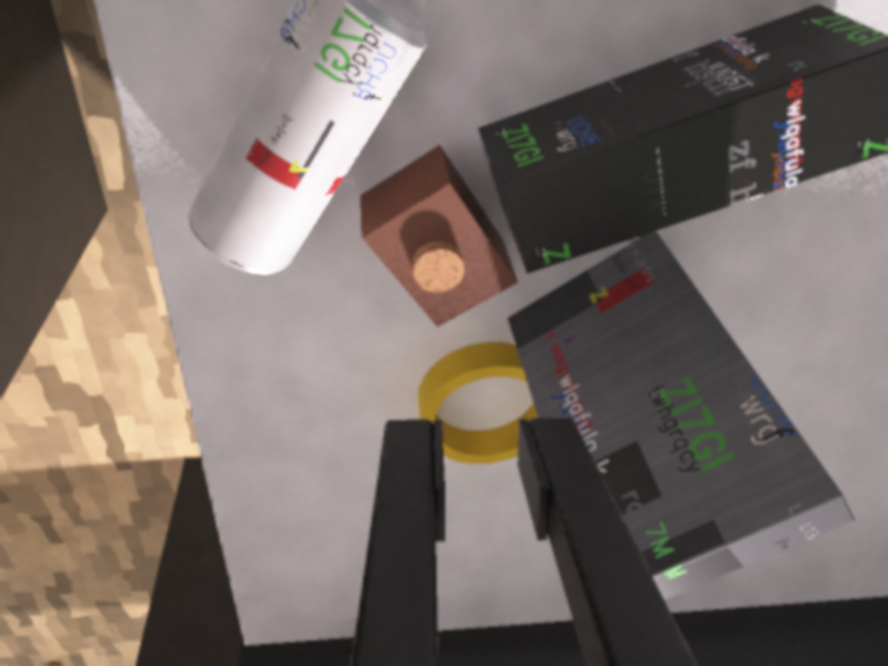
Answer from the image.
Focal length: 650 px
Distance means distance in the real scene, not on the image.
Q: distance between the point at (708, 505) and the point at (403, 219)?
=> ~18cm.
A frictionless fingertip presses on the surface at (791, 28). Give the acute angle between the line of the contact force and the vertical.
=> ~90°.
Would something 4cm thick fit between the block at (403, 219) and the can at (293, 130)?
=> No.
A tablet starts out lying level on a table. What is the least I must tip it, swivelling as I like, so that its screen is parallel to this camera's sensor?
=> ~40°.
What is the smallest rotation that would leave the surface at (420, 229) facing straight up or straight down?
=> ~0°.
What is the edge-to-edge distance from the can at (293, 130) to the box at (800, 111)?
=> ~5cm.
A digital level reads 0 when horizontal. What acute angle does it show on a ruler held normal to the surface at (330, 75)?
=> ~81°.
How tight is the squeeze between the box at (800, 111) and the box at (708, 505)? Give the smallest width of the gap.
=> ~4cm.
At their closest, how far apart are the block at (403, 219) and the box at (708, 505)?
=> ~5cm.
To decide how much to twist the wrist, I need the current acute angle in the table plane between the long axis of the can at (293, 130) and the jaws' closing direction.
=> ~56°.
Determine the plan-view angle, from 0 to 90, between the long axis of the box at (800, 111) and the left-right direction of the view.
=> ~18°.
